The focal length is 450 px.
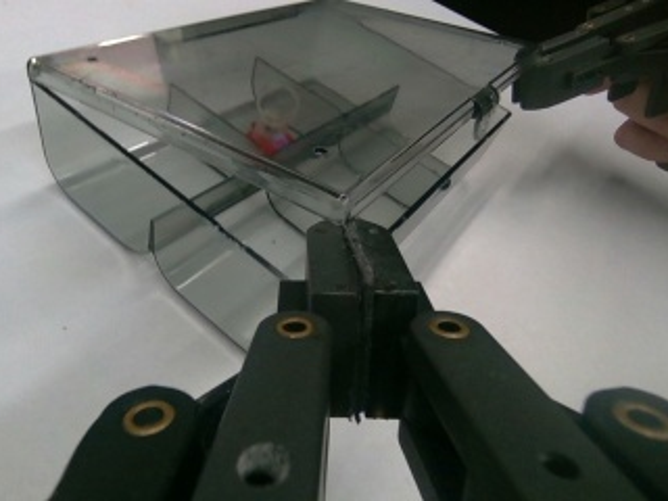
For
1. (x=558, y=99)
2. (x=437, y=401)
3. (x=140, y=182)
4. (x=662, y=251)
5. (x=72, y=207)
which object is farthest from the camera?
(x=662, y=251)

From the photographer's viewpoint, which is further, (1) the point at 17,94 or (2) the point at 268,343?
(1) the point at 17,94

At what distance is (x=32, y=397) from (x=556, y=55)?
25.8cm

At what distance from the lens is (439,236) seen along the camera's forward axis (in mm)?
224

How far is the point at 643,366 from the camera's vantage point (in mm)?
210

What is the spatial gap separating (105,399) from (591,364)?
190mm

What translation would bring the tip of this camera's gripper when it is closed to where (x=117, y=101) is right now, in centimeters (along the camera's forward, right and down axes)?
(2.4, -6.8, -4.9)

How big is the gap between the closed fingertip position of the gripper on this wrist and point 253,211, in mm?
89

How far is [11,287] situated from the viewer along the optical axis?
13.6cm

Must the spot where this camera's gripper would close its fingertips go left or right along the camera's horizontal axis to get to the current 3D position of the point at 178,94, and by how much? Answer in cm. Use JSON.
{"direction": "left", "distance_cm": 5.2}

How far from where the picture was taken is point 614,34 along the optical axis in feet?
0.77

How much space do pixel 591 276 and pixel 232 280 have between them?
190 mm

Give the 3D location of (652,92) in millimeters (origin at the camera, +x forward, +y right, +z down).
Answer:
(245, 163, -81)

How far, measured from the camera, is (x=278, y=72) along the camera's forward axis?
0.614 feet

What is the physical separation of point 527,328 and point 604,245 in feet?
0.34

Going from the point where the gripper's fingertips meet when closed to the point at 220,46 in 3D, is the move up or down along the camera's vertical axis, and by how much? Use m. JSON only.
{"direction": "up", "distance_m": 0.087}

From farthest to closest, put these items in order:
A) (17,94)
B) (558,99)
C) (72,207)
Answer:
(558,99)
(17,94)
(72,207)

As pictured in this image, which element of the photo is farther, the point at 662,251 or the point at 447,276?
the point at 662,251

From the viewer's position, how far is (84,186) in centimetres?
15.3

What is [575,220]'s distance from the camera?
0.28 metres

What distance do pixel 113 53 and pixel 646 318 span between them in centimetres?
26.7

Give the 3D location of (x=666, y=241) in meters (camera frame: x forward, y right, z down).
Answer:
(0.294, 0.203, -0.006)

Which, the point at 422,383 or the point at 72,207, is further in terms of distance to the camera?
the point at 72,207

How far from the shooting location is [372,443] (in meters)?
0.14

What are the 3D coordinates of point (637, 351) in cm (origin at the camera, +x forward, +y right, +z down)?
(21.5, 13.6, 4.6)

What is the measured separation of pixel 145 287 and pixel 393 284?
0.11 m

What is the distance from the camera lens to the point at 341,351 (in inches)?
3.03
